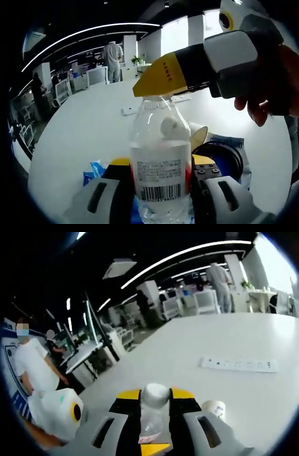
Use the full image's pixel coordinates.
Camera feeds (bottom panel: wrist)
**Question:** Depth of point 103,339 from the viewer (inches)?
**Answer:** The depth is 23.6 inches.

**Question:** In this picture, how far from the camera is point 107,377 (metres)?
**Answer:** 0.434 metres, roughly.

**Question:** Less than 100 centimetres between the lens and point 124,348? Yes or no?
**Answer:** No

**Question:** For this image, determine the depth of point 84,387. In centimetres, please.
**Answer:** It's 129.5 centimetres away.

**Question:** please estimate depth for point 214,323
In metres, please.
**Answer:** 0.525 metres.

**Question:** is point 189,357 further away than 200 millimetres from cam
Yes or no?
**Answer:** Yes

